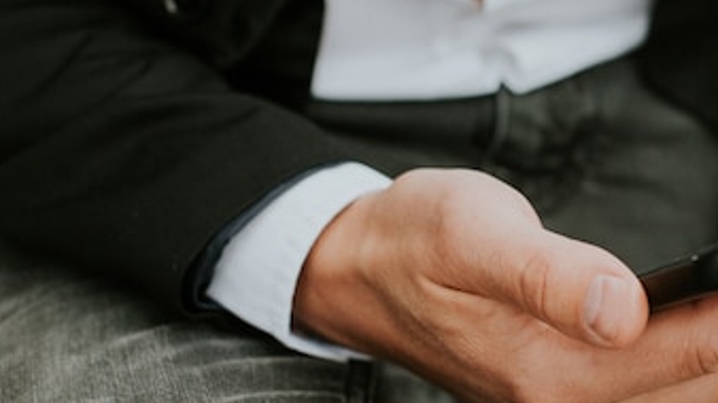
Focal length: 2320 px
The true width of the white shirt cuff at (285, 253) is 7.5 centimeters.
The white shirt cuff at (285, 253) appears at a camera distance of 97.7 centimeters.
